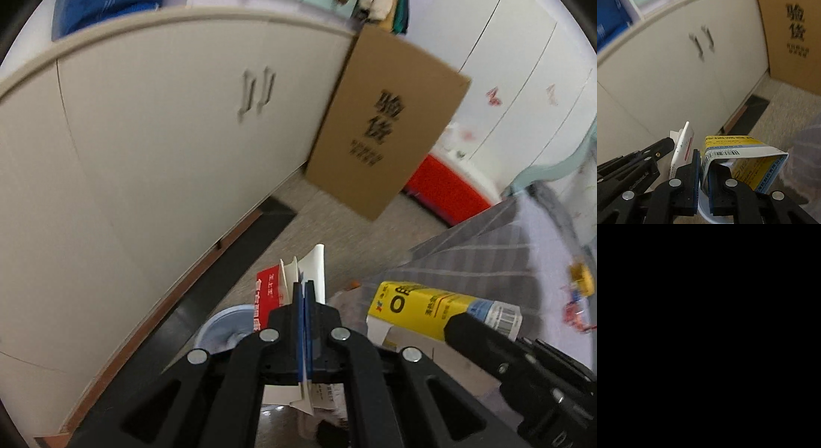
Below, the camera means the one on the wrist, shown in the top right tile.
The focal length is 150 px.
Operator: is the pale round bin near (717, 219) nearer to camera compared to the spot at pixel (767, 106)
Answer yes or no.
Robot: yes
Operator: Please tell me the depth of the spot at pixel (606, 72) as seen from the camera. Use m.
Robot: 0.349 m
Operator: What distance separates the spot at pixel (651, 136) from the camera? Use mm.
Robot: 556 mm
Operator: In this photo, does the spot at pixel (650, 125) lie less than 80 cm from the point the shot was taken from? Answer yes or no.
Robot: yes
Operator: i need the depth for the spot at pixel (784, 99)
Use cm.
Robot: 94.4 cm
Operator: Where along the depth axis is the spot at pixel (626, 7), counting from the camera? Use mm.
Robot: 417 mm
